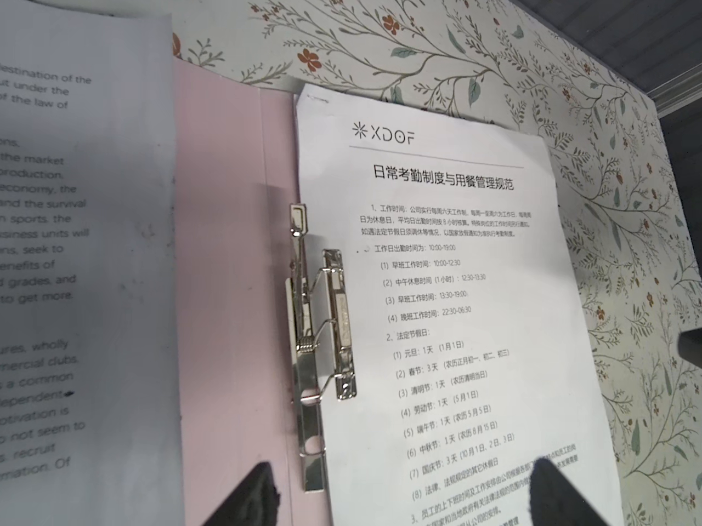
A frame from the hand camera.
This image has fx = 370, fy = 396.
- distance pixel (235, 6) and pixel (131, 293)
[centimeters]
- 16.3 cm
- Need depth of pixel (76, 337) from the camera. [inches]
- 6.2 in
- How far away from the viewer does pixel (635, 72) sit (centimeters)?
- 57.5 cm
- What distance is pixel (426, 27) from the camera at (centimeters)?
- 31.1 cm
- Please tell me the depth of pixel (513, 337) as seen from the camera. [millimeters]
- 256 mm
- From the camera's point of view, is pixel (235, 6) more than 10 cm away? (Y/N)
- Y
